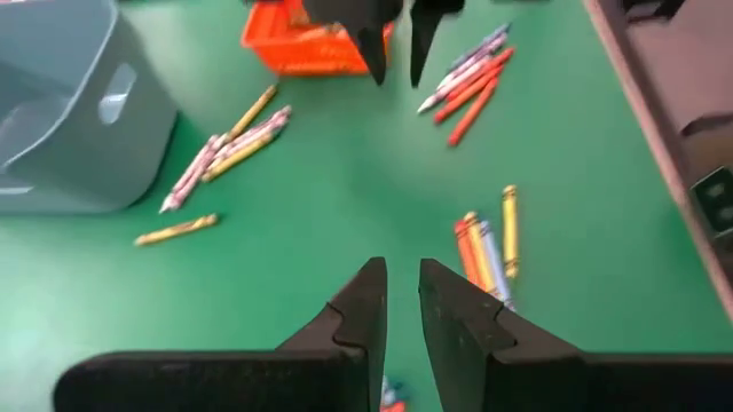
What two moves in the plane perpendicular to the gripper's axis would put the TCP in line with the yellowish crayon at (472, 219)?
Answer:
Right 7.4 centimetres and down 5.7 centimetres
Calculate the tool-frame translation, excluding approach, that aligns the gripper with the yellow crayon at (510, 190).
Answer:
Right 10.7 centimetres and down 3.6 centimetres
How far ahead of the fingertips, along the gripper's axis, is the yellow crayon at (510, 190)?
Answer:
20.2 centimetres
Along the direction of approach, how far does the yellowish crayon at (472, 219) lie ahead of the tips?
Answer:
19.0 centimetres
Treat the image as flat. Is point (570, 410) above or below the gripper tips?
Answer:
Below
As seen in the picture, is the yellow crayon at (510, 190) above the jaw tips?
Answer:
Yes
